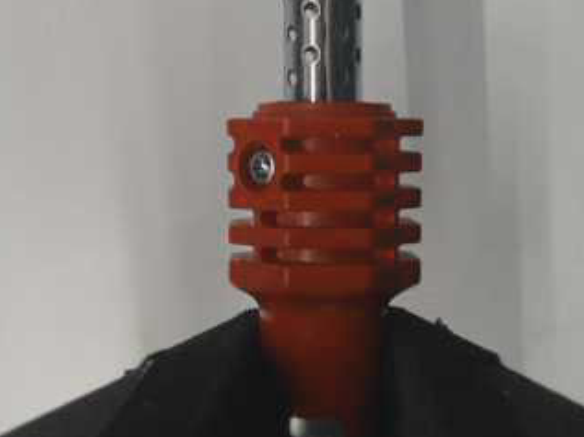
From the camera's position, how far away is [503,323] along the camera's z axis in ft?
0.676

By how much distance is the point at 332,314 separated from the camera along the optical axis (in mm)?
148

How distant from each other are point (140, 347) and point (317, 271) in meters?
0.062

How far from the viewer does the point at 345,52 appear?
15.4 centimetres

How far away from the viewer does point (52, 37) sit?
0.618ft

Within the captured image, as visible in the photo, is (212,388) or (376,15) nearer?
(212,388)

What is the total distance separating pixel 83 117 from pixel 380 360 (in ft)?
0.223

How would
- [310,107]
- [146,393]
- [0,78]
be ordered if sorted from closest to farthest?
1. [146,393]
2. [310,107]
3. [0,78]

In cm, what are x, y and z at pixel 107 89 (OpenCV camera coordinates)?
(-2.9, -2.0, 19.1)

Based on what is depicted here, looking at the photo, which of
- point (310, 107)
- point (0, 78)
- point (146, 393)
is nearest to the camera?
point (146, 393)

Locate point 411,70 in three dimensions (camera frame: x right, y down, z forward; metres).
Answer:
(0.020, -0.024, 0.197)

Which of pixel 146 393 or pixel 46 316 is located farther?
pixel 46 316

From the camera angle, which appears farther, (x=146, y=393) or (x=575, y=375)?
(x=575, y=375)

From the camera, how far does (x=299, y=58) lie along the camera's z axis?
15.4 cm

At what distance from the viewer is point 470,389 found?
0.110 meters

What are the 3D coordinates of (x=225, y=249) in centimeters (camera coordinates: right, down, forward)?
(-1.1, 0.5, 19.8)

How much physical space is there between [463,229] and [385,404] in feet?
0.191

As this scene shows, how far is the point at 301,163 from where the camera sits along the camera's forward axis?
14.5 centimetres

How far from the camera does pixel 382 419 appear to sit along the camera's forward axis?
15.2cm

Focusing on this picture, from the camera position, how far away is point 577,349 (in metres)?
0.208

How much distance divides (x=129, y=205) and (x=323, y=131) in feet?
0.189
